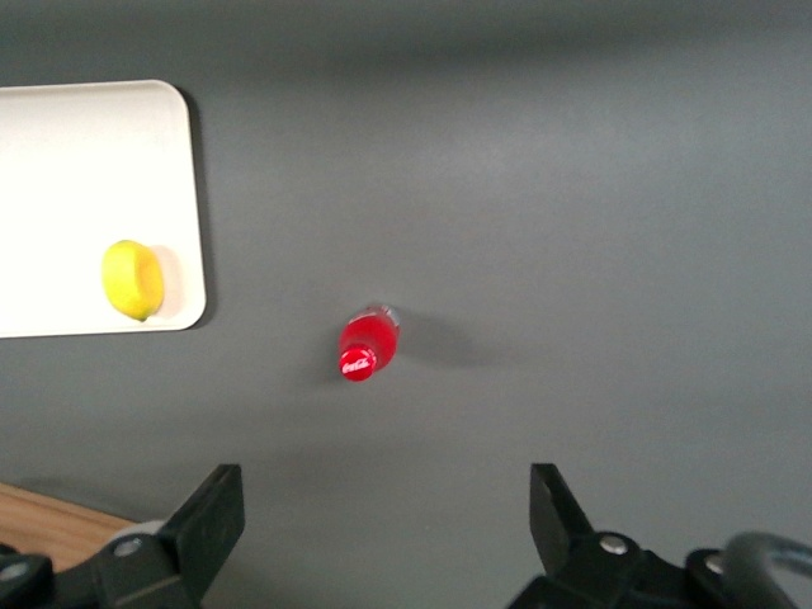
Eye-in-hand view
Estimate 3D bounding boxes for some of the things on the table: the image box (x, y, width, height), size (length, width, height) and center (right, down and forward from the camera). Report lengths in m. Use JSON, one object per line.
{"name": "red coca-cola bottle", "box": [339, 304, 61, 78], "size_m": [0.047, 0.044, 0.155], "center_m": [-0.031, 0.029, 0.470]}

